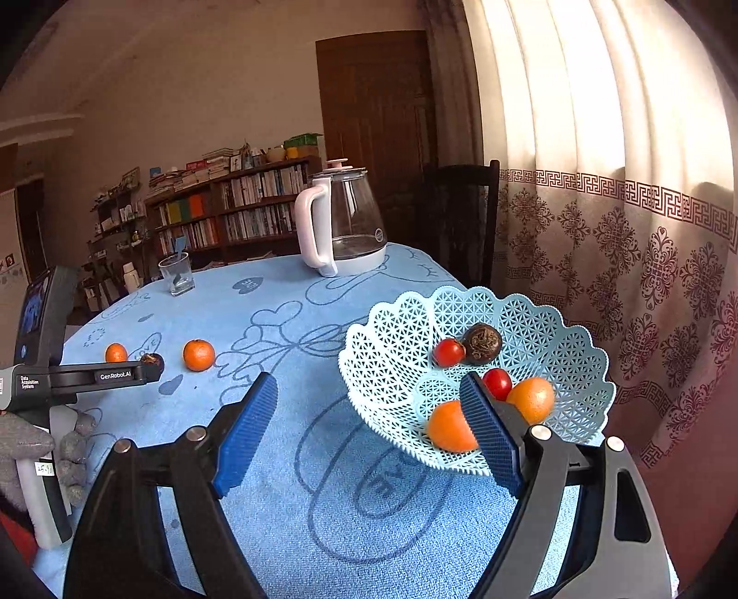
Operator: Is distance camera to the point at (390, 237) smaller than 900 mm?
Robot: No
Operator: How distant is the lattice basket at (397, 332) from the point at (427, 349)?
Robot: Around 36 mm.
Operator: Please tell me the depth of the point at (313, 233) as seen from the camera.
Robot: Roughly 430 mm from the viewpoint.
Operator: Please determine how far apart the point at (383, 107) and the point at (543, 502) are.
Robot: Around 2200 mm, point to point.
